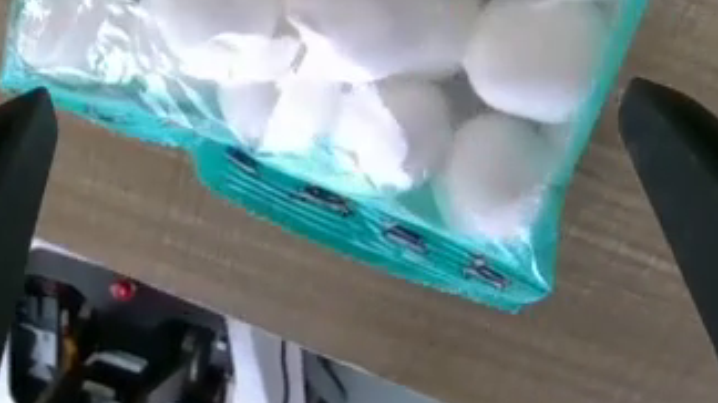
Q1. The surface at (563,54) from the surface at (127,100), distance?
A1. 92 millimeters.

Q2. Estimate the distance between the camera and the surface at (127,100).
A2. 156 millimeters.

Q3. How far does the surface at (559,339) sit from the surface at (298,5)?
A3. 120 millimeters.

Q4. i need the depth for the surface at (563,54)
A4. 136 millimeters.

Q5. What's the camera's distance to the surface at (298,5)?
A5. 127 millimeters.

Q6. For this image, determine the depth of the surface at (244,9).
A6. 133 millimeters.

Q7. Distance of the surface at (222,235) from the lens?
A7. 202 millimeters.

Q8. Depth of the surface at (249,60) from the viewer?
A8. 140 millimeters.

